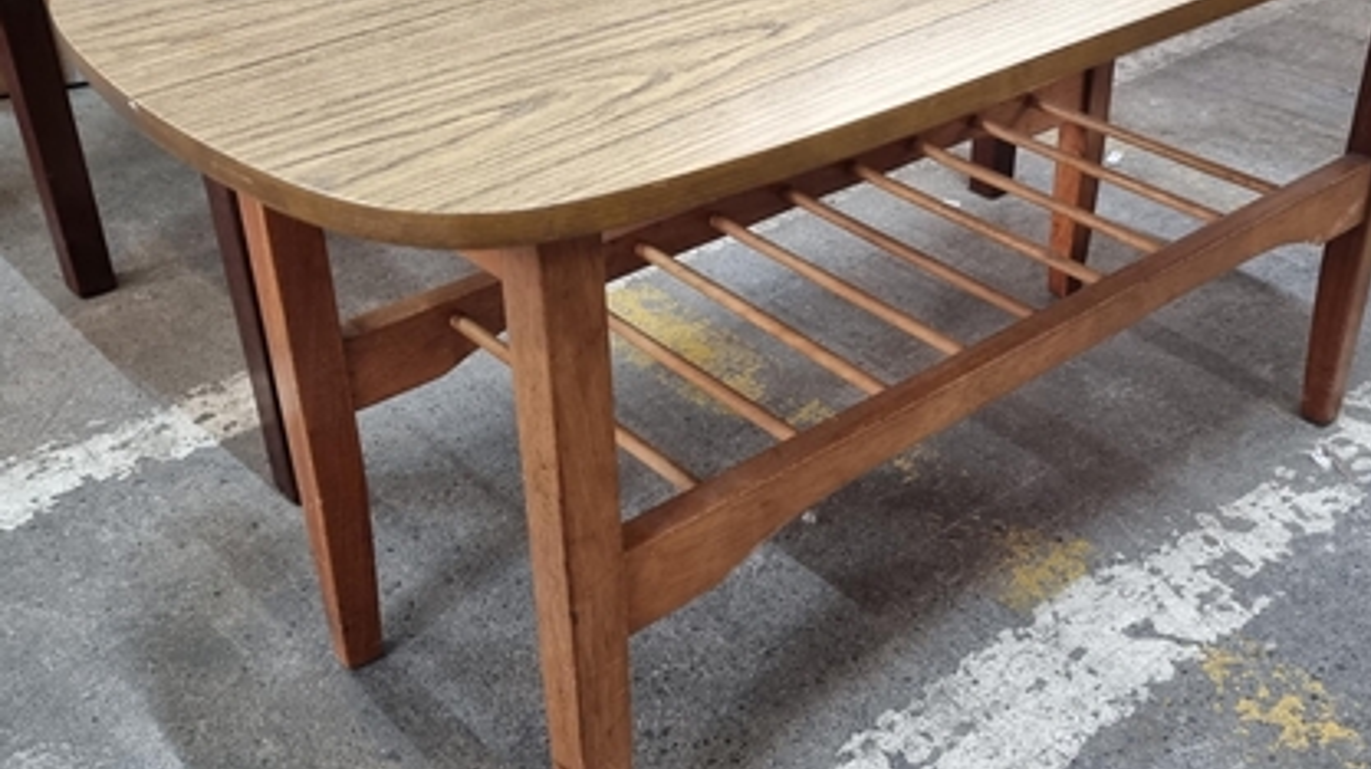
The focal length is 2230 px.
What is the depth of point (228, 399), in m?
1.69
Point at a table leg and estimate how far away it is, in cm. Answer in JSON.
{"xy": [573, 557], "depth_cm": 110.0}
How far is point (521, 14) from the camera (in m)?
1.13
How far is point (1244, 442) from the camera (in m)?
1.68
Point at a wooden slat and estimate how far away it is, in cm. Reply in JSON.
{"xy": [961, 389], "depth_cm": 127.9}
